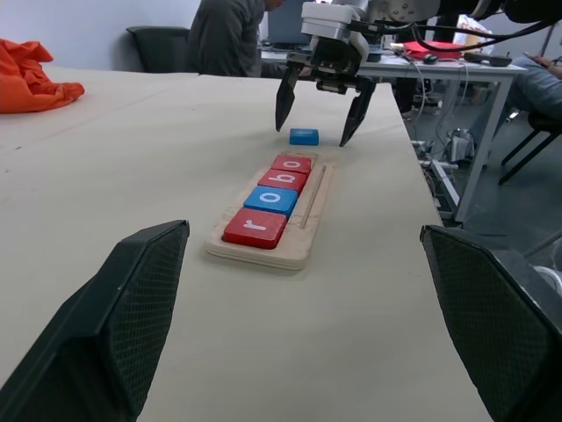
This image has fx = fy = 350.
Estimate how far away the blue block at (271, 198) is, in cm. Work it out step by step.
Actual size ≈ 3.1 cm
Opposite edges: (250, 194), (294, 204)
Apparent size = √((294 − 250)² + (204 − 194)²) = 45 px
Distance from the camera = focal length × actual size ÷ apparent size = 350 × 3.1 ÷ 45 = 24.1 cm
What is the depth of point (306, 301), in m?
0.160
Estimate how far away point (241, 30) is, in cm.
98.5
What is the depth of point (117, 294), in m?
0.061
